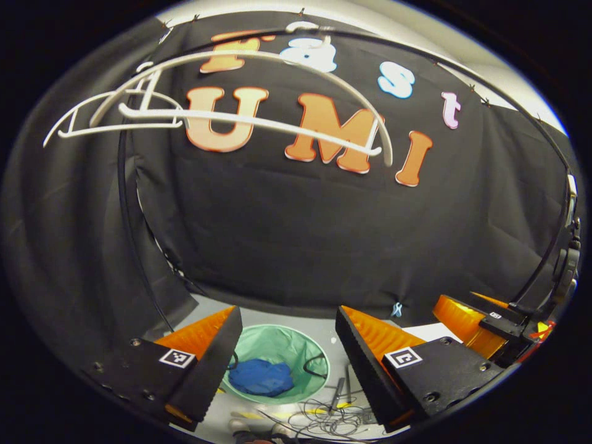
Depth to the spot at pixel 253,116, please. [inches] About 22.7 in
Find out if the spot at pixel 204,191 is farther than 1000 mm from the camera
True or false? False
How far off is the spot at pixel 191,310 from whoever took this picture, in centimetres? About 106.8 cm
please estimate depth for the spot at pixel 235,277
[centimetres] About 100.3 cm
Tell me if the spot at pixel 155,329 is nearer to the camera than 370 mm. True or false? False
